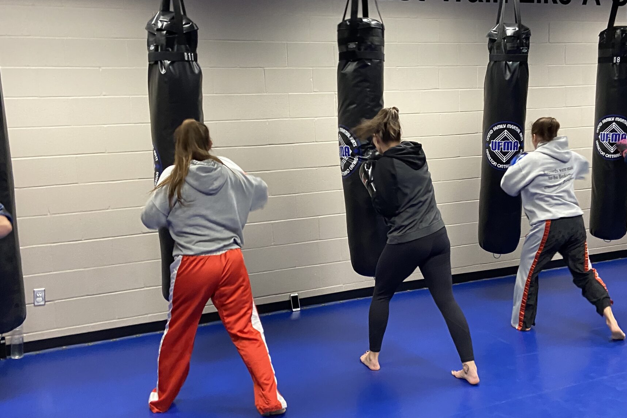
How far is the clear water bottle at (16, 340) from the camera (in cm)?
401.6
